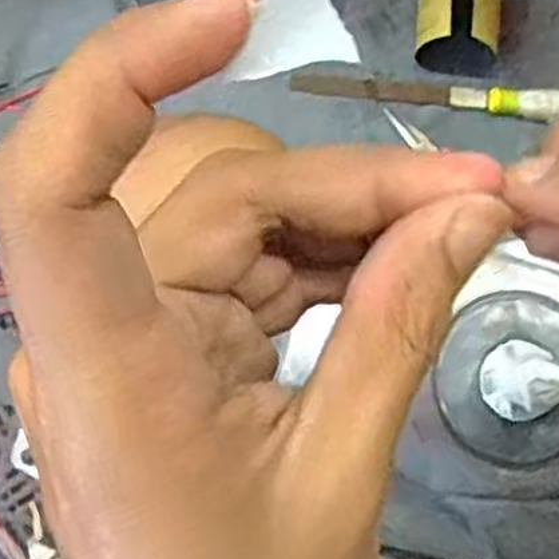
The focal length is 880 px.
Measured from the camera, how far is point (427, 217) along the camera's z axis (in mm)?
161

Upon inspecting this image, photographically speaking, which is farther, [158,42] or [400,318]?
[400,318]

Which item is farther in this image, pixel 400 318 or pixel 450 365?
pixel 450 365

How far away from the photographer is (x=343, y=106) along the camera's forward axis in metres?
0.877

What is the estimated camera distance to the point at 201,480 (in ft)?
0.466

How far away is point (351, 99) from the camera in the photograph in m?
0.875

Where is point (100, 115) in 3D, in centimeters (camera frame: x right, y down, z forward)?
(-2.5, -2.3, 12.1)

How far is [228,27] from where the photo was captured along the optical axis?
129mm

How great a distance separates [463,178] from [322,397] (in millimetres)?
49

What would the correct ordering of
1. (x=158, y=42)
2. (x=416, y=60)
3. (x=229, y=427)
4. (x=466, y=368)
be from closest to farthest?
1. (x=158, y=42)
2. (x=229, y=427)
3. (x=466, y=368)
4. (x=416, y=60)

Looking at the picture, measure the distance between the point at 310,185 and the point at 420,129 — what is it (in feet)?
2.423

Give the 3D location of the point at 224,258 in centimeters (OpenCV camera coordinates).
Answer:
(-1.0, -0.4, 16.4)

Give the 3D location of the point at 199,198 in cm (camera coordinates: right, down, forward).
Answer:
(-1.5, -1.5, 16.4)

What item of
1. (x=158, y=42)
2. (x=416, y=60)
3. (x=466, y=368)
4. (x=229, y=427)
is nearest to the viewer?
(x=158, y=42)

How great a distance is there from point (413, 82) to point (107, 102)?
80.2 centimetres

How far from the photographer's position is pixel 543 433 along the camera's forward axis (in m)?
0.298

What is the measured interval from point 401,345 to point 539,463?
16.2 cm

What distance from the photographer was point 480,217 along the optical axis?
16.3 cm

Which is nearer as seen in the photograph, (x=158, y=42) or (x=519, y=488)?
(x=158, y=42)

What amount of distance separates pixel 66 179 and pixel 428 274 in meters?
0.070

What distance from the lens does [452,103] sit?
888 millimetres

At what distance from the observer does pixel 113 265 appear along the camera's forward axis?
13.0 centimetres

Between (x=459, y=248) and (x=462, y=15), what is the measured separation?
714 millimetres
